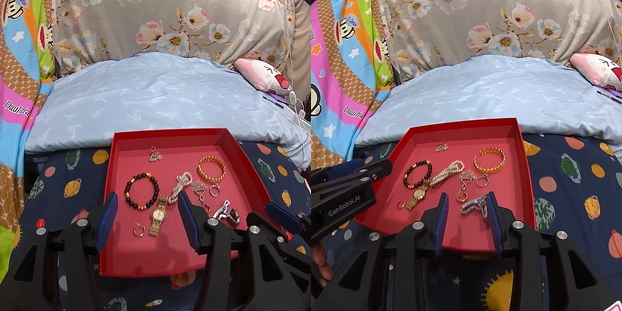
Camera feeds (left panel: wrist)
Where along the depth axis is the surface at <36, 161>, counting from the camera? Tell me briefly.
Estimated at 349 mm.
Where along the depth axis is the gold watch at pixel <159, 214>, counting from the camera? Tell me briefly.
Estimated at 203 mm.
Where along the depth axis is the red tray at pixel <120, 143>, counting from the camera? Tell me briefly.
Estimated at 287 mm.
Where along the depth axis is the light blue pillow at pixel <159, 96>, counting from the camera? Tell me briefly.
Estimated at 427 mm.
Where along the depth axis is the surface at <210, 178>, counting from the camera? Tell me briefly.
Estimated at 248 mm.
